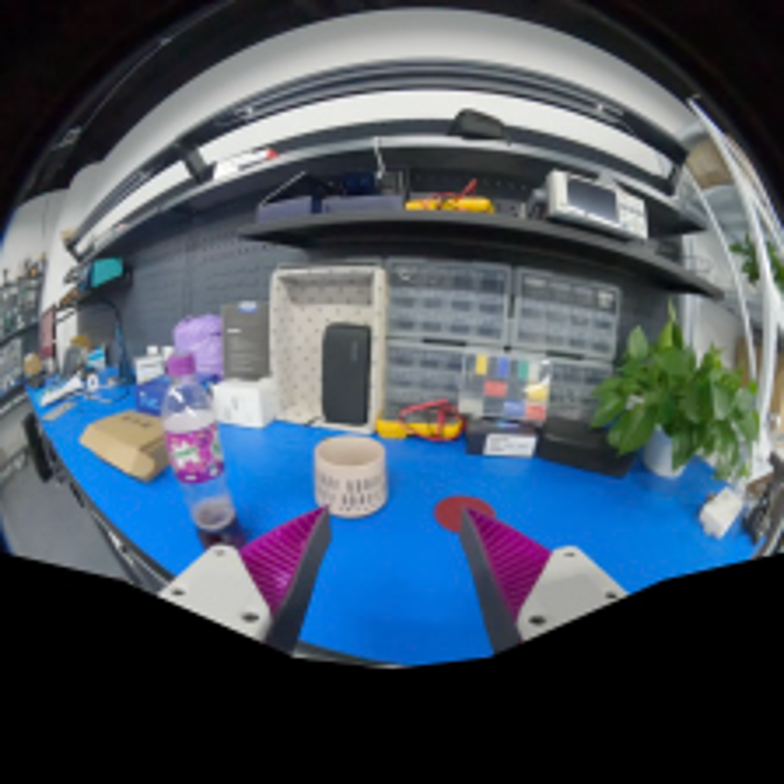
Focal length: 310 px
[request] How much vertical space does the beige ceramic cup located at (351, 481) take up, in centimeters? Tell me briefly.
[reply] Its top is 8.7 cm up.
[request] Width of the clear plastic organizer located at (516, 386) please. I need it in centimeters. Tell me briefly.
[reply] Just about 13.2 cm.
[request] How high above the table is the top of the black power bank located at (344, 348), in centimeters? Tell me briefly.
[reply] Its top is 21.6 cm up.
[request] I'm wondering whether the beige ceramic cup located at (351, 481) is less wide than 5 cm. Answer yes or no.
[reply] No.
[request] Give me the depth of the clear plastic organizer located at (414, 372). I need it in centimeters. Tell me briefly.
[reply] About 69.7 cm from the camera.
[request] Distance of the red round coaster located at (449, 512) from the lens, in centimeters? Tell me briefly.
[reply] 40.2 cm from the camera.
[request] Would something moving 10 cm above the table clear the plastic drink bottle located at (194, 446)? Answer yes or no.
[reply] No.
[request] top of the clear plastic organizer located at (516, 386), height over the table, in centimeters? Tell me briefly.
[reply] It reaches 17.7 cm.
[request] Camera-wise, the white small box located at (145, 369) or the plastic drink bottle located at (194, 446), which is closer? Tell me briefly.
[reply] The plastic drink bottle, I think.
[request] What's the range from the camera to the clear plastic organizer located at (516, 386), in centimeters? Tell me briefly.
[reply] Estimated at 60.6 cm.
